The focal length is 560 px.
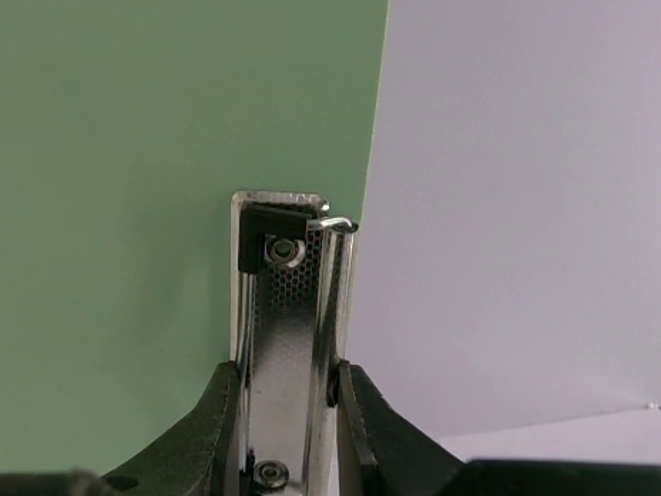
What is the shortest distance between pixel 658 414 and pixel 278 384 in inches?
25.69

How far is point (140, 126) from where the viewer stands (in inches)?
5.03

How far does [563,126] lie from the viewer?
0.50m

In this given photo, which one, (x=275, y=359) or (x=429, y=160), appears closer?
(x=275, y=359)

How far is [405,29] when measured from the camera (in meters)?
0.44

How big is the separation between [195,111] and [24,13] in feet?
0.14

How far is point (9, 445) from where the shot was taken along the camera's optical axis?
0.524 feet

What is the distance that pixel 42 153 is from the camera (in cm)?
13.0

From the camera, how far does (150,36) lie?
0.12 metres

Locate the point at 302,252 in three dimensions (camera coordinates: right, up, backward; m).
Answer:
(-0.007, -0.001, -0.131)

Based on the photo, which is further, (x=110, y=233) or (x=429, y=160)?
(x=429, y=160)

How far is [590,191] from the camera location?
53.3 centimetres

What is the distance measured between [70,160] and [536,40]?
1.417ft

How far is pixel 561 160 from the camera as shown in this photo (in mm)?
514

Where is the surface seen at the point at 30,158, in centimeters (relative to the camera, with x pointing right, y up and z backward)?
(-7.1, 2.1, -13.0)

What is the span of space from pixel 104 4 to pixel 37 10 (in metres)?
0.01

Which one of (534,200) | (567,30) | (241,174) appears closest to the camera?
(241,174)

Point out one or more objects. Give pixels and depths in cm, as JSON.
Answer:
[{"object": "green clipboard", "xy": [49, 197], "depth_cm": 13.3}]
